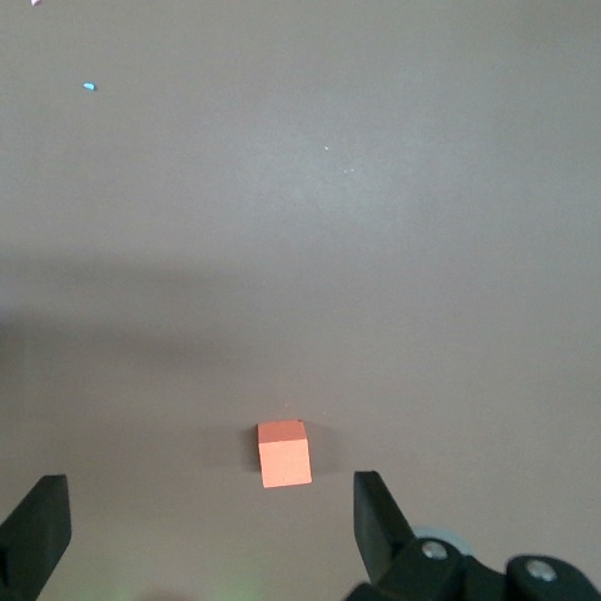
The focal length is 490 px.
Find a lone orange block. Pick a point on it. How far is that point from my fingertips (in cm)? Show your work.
Where the fingertips would meet: at (212, 478), depth: about 16.4 cm
Lone orange block: at (286, 455), depth: about 58.8 cm
Forward = object depth - fingertip depth = 58.8 - 16.4 = 42.4 cm
Right of the fingertips: about 6.1 cm
Down from the fingertips: about 12.6 cm
Total distance = sqrt(forward^2 + right^2 + down^2) = sqrt(42.4^2 + 6.1^2 + 12.6^2) = 44.7 cm
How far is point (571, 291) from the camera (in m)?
0.614
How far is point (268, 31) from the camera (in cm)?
55.7
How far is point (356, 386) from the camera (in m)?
0.635
